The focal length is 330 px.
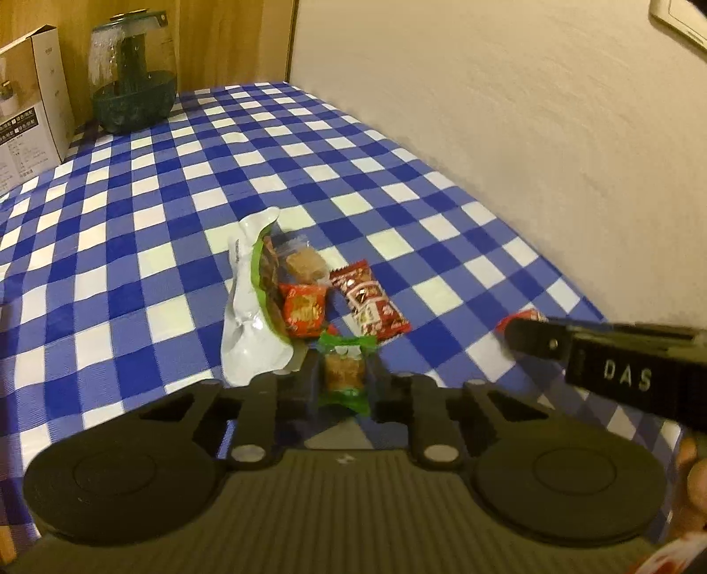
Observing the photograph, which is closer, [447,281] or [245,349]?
[245,349]

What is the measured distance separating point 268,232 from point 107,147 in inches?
11.78

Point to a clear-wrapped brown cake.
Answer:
(302, 263)

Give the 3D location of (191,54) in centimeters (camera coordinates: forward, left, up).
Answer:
(39.2, 24.3, 35.9)

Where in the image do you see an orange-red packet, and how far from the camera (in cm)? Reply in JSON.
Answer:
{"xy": [304, 309], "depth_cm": 17.5}

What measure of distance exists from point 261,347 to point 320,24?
501mm

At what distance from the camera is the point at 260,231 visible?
198 millimetres

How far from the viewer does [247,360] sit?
5.84 inches

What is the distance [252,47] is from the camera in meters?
0.442

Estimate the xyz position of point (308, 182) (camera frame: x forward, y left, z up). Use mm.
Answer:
(289, 33, 88)

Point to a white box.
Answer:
[31,102]

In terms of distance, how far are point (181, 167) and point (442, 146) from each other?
27.3 cm

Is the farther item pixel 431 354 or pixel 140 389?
pixel 431 354

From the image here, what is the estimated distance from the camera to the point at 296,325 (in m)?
0.170

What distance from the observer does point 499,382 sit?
0.175m

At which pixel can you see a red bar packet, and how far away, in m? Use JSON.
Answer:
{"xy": [368, 295], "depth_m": 0.193}

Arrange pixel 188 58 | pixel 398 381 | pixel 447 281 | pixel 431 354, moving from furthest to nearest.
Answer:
pixel 188 58, pixel 447 281, pixel 431 354, pixel 398 381

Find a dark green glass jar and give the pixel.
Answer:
(131, 84)

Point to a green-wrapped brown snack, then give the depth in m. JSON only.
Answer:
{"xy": [345, 380], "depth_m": 0.136}

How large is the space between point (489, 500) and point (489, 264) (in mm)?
227

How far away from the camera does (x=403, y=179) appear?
31.5cm

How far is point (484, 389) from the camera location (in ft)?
0.290

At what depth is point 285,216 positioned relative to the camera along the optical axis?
0.251 m
